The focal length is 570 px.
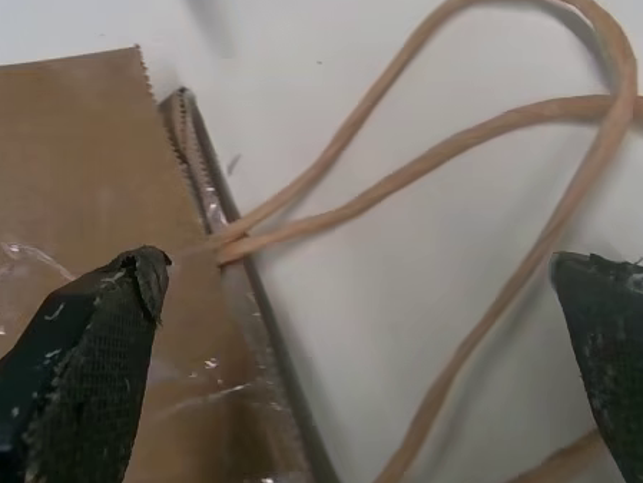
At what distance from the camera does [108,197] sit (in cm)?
14.0

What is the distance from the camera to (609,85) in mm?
109

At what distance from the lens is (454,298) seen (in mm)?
117

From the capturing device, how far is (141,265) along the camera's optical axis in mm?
93

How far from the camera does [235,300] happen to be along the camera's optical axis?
5.41 inches

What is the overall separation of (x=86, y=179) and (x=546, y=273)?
10.8cm

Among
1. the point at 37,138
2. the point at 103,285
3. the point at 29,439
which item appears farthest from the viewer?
the point at 37,138

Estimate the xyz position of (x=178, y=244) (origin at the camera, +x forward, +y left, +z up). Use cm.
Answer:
(14.1, 3.5, -0.1)

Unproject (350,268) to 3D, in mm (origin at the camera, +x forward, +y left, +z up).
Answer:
(133, -7, -6)

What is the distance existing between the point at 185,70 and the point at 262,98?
1.63 inches

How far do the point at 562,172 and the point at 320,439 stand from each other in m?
0.074

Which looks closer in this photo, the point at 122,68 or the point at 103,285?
the point at 103,285

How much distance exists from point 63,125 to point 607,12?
12.9cm

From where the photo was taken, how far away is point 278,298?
14.3 centimetres

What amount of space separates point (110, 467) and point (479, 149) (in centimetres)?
9.1

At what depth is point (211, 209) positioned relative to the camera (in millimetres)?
155

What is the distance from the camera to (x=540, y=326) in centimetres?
10.7

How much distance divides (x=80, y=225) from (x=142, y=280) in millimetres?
52

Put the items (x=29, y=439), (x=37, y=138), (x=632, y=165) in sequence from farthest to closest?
1. (x=37, y=138)
2. (x=632, y=165)
3. (x=29, y=439)

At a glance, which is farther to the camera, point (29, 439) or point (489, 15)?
point (489, 15)

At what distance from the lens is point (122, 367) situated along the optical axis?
0.269ft

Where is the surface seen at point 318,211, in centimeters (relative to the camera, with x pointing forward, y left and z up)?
(14.3, 0.1, 0.8)

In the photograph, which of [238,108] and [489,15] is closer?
[489,15]
